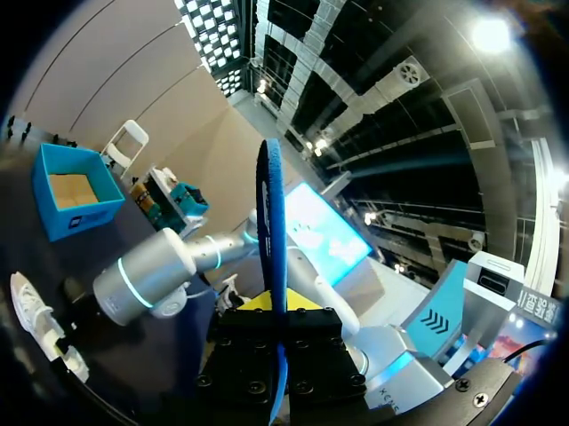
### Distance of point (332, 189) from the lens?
Around 8.303 m.

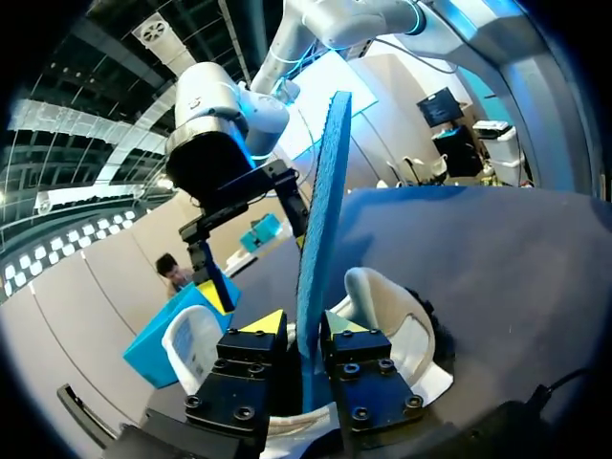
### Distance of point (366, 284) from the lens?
Around 0.109 m.

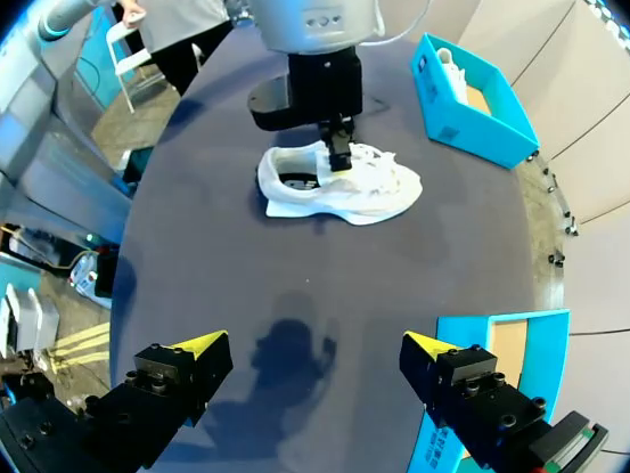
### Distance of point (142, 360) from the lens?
Around 0.063 m.

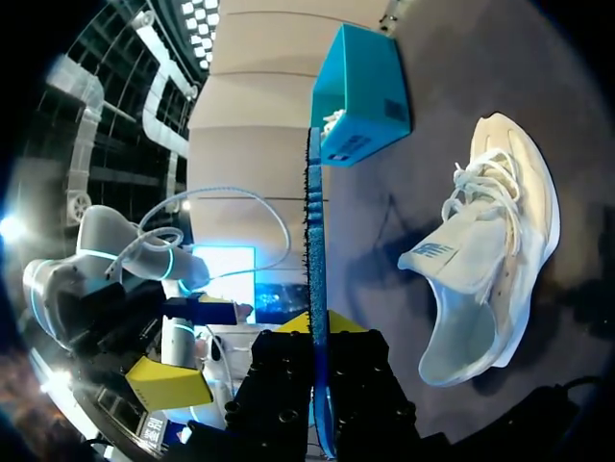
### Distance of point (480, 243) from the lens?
Around 0.099 m.

